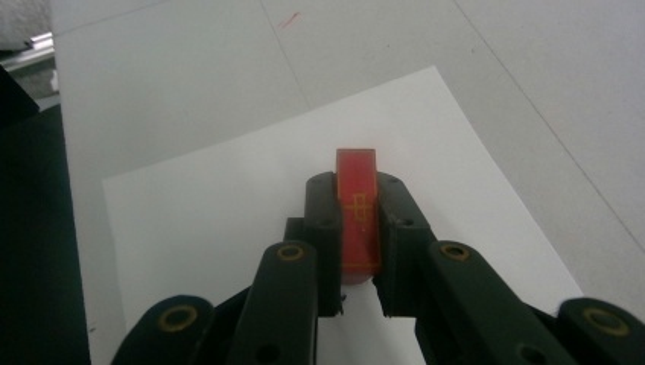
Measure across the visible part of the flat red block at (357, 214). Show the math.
Physical size: about 3.7 cm
Endpoints: (356, 149), (359, 281)
Apparent size = sqrt((359 - 356)^2 + (281 - 149)^2) = 132 px
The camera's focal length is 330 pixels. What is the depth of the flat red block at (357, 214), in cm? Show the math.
Distance from the camera = focal length * physical size / apparent size = 330 * 3.7 / 132 = 9.2 cm
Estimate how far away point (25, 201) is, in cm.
16.6
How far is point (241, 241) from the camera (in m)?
0.12
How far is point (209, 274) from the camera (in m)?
0.12
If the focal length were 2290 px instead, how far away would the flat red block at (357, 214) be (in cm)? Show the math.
Distance from the camera = focal length * physical size / apparent size = 2290 * 3.7 / 132 = 64.2 cm
